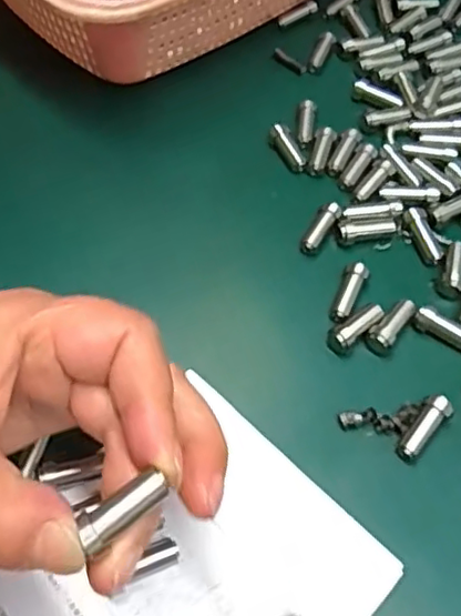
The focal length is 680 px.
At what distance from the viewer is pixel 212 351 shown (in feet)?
1.027

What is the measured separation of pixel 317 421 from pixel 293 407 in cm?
1.2

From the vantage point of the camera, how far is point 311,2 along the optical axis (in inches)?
15.94

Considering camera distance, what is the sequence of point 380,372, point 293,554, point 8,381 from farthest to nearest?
point 380,372 → point 293,554 → point 8,381

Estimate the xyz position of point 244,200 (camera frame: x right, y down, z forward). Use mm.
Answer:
(7, -55, 341)

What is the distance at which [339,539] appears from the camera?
255mm

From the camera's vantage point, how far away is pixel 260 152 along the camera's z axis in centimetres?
35.2

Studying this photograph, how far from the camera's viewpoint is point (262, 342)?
1.010 feet

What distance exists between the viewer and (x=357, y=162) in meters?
0.341

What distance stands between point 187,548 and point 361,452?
0.077 meters

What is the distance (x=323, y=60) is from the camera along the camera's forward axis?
1.269 feet

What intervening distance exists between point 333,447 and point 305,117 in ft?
0.561

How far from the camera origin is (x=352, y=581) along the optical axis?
0.250 metres

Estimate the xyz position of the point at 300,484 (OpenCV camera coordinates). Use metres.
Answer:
(0.025, 0.063, 0.263)

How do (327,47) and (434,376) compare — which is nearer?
(434,376)

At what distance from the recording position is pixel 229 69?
15.20 inches

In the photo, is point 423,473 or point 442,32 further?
point 442,32

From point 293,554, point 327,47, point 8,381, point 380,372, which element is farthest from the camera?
point 327,47

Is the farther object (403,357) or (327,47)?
(327,47)

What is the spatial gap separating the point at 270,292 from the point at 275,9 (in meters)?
0.182

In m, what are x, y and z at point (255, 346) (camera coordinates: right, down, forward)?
(0.010, 0.016, 0.308)

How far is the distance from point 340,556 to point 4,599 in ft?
0.378

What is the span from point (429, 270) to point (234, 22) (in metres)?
0.177
